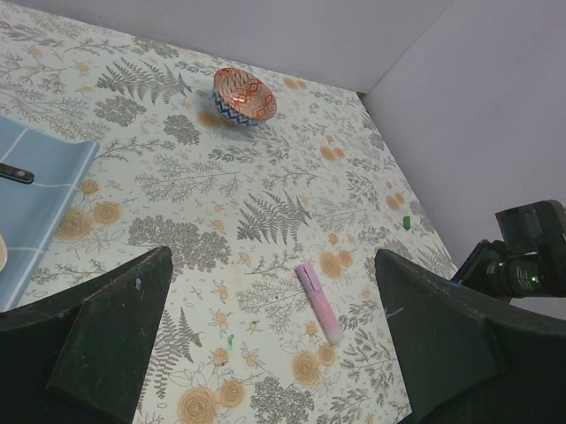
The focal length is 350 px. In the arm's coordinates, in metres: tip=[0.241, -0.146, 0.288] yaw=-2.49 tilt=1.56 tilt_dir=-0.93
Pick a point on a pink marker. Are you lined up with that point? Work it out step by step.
Pink marker: at (309, 280)
Spot straight below the gripper: (125, 384)
Error right in the picture ≈ 0.209 m
Error up in the picture ≈ 0.159 m
Picture right, in the arm's axes = (cos(yaw), sin(yaw)) = (cos(-2.49), sin(-2.49)) = (-0.795, -0.606)
Picture up, in the arm's axes = (-sin(yaw), cos(yaw)) = (0.606, -0.795)
Move = error right * picture right + error up * picture up = 0.209 * (-0.795, -0.606) + 0.159 * (0.606, -0.795) = (-0.070, -0.253) m
Goal = tip + move = (0.241, -0.146) + (-0.070, -0.253) = (0.171, -0.399) m
Distance to move = sqrt((-0.070)^2 + (-0.253)^2) = 0.263 m
Lined up (within 0.02 m)? 0.263 >= 0.02, so no
